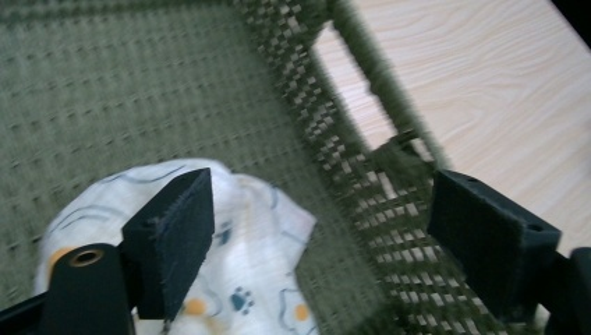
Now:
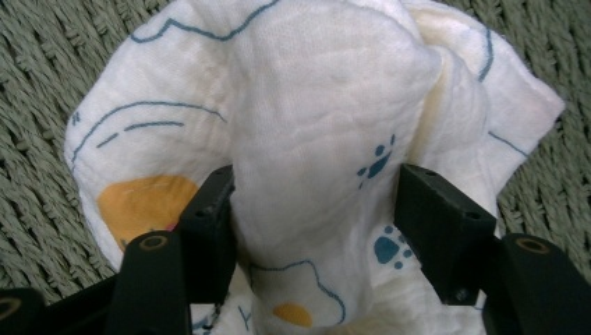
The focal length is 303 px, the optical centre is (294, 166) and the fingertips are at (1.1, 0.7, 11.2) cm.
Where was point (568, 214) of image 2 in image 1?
[338, 279]
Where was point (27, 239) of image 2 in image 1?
out of view
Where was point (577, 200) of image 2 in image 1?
[340, 270]
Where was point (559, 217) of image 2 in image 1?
[335, 280]
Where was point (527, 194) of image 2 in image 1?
[316, 269]
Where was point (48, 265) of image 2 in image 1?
out of view
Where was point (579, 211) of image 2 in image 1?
[343, 277]
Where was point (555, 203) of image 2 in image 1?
[331, 273]
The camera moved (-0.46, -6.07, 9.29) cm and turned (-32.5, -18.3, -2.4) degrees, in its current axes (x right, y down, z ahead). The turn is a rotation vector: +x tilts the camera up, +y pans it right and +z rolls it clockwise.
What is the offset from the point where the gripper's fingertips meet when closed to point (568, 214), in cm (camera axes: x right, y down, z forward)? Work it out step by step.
Match in image 1: (338, 279)
Lens distortion: small
With the camera's turn undone = (338, 279) rotated by (32.5, 18.3, 2.4) degrees = (442, 106)
Parallax in x = 442 − 568 = -126 px
Pixels from centre = 442 − 294 = 148 px
Depth = (focal length × move right − pixels from centre × move ahead) ÷ parallax = (303 × (-0.46) − 148 × 9.29) ÷ (-126) = (-139.38 − 1374.92) ÷ (-126) = -1514.3 ÷ (-126) = 12.0 cm
Right of the camera = (x − centre x) × depth ÷ focal length = (568 − 294) × 12.0 ÷ 303 = 10.9 cm
Down from the camera = (y − centre y) × depth ÷ focal length = (214 − 166) × 12.0 ÷ 303 = 1.9 cm
Offset = (right, down, depth) − fingertips = (10.9, 1.9, 12.0) − (1.1, 0.7, 11.2) = (9.8, 1.2, 0.8) cm
Between the fingers? no
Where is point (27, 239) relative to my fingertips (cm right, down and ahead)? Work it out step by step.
Match in image 1: out of view, so can't triangulate
Estimated depth ≈ 12.0 cm
Right of the camera = (x − centre x) × depth ÷ focal length = (27 − 294) × 12.0 ÷ 303 = -10.6 cm
Down from the camera = (y − centre y) × depth ÷ focal length = (239 − 166) × 12.0 ÷ 303 = 2.9 cm
Offset = (right, down, depth) − fingertips = (-10.6, 2.9, 12.0) − (1.1, 0.7, 11.2) = (-11.7, 2.2, 0.8) cm
Between the fingers? no
